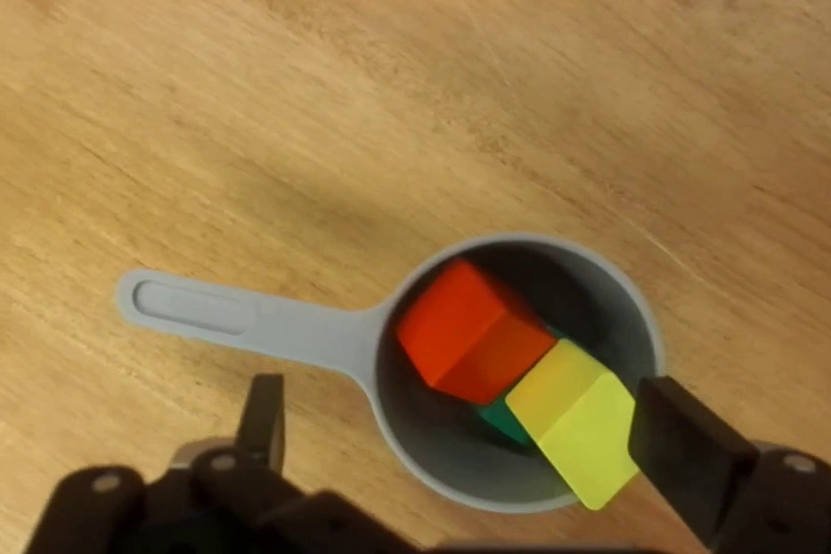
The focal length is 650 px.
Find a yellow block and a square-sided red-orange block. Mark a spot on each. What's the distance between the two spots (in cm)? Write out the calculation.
Yellow block: at (571, 402), depth ≈ 18.8 cm
Square-sided red-orange block: at (476, 339), depth ≈ 18.7 cm
Gap across the image ≈ 3.3 cm
Depth gap = 18.8 - 18.7 = 0.1 cm
Straight-line distance = √(gap across the image² + depth gap²) = √(3.3² + 0.1²) = 3.3 cm
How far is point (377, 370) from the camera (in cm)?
20.4
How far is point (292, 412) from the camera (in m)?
0.270
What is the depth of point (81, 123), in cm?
26.4
